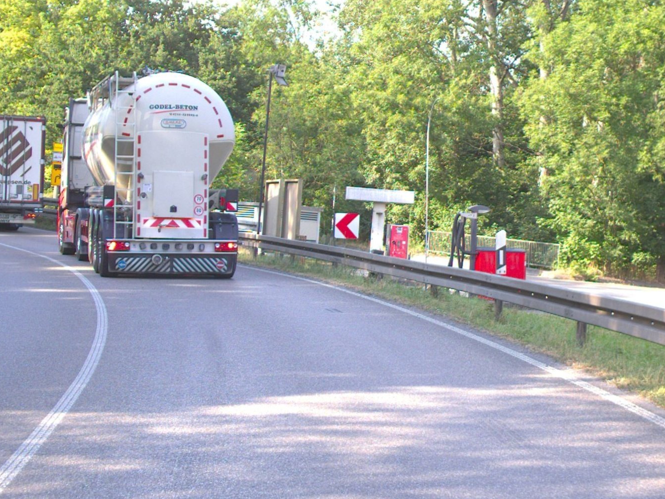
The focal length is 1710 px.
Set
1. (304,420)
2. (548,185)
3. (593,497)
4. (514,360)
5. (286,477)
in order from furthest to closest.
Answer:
(548,185)
(514,360)
(304,420)
(286,477)
(593,497)

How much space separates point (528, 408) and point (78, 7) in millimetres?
69693

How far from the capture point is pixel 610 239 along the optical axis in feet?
203

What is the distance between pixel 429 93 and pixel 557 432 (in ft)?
192

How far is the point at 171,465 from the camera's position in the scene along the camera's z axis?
9920mm

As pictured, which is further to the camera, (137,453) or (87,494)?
(137,453)

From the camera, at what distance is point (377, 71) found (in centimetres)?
7075

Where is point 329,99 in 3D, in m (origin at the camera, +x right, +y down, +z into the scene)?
(-0.09, -5.33, 60.85)

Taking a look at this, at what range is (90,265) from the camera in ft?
114

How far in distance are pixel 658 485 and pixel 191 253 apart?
21.9 meters

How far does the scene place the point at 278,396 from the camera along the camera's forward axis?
13303 mm

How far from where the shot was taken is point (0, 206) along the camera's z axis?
5817 centimetres

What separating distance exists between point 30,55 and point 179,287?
49606 millimetres

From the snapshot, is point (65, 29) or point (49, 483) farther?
point (65, 29)

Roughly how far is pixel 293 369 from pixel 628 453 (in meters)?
5.38

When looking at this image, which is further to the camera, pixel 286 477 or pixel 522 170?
pixel 522 170

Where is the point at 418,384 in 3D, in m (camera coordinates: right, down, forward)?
(0.72, 1.13, 14.31)

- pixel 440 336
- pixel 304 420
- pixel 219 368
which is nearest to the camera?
pixel 304 420

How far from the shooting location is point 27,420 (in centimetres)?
1188

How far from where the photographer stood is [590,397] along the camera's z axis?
1349 centimetres

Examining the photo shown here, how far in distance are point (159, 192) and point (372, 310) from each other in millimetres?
7824

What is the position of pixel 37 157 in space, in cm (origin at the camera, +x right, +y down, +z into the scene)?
(-1004, -310, 5827)

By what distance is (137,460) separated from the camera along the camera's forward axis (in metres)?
10.1
